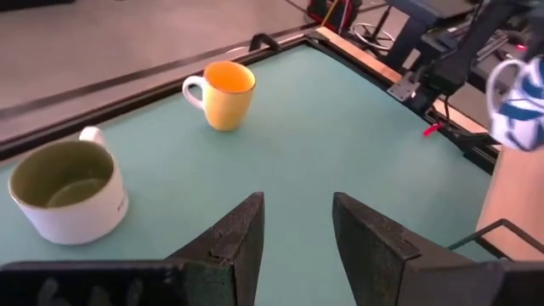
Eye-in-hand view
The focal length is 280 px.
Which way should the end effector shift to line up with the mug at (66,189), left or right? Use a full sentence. Relative to my fingers, the mug at (66,189) is on my left.
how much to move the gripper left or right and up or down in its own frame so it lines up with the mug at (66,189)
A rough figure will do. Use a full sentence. The alignment correction needed for the mug at (66,189) in the end effector's frame is 0.29 m to the left and 0.11 m down.
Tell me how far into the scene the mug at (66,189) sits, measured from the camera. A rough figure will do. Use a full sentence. The camera is separated from the mug at (66,189) by 0.36 m.
